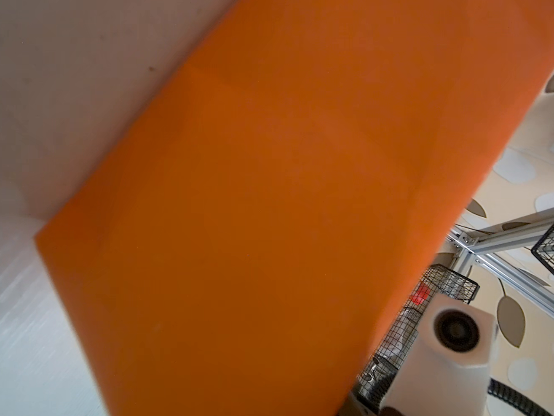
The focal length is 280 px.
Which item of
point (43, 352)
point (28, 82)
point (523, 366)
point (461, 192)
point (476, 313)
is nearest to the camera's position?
point (28, 82)

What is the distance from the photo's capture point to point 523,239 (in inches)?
24.91

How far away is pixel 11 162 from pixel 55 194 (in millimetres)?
14

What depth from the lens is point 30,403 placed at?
112 millimetres

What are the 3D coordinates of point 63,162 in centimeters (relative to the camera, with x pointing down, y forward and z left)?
(-1.0, 6.3, 5.0)

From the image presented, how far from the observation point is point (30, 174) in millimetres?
58

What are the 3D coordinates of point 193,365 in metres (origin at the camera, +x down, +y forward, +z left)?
(0.034, 0.064, 0.020)

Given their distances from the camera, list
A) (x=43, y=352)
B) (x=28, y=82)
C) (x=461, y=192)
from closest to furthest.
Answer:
(x=28, y=82)
(x=461, y=192)
(x=43, y=352)

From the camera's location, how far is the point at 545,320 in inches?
30.65

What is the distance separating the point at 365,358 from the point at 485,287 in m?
0.915

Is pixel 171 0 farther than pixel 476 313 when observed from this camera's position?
No

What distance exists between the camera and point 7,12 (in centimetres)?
4.0

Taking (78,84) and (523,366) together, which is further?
(523,366)

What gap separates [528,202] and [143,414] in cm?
74.0

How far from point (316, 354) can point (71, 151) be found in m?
0.073

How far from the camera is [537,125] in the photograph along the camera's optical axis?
18.07 inches

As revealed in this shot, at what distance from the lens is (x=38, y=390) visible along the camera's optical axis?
112 millimetres

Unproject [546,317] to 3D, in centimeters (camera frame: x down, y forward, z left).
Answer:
(26.8, 78.0, -69.8)

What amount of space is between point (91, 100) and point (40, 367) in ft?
0.347

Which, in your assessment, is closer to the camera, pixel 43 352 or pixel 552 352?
pixel 43 352

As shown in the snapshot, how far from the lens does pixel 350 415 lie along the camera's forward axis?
0.069 metres

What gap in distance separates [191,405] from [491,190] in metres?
0.729

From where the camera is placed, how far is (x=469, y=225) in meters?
0.755
